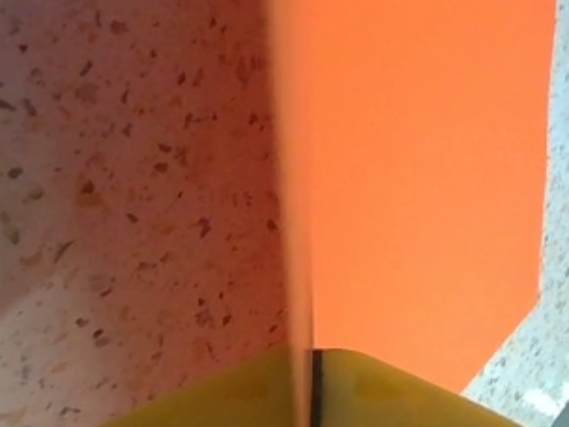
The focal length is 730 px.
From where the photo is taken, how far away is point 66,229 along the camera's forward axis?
0.349 feet

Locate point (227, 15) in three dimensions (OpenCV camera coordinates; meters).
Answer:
(-0.009, -0.032, 0.114)

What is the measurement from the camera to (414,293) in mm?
190

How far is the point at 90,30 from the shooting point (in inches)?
3.84

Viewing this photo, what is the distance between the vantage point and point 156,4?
10.4cm

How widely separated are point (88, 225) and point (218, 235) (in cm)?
2.7

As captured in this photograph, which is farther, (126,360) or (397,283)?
(397,283)

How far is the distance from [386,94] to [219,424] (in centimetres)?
9.5

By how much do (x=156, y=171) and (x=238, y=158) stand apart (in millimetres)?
18

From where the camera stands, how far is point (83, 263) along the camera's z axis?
0.363 feet

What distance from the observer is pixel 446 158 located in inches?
7.11

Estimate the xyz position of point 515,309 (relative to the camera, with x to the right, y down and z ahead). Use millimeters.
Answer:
(77, 32, 246)

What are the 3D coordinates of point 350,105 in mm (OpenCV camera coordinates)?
(13, -22, 145)

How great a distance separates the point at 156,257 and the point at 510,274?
14.5cm

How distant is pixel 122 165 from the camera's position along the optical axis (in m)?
0.110

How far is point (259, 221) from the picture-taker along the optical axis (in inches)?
5.36

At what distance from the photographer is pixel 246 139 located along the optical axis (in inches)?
4.99

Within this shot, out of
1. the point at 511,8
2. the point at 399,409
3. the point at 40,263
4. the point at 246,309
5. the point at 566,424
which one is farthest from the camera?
the point at 566,424

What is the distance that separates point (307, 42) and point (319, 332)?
0.066 meters

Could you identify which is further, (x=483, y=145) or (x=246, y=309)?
(x=483, y=145)

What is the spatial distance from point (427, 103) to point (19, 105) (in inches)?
3.90

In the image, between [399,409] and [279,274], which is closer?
[399,409]

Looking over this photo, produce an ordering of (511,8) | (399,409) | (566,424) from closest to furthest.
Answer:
(399,409), (511,8), (566,424)
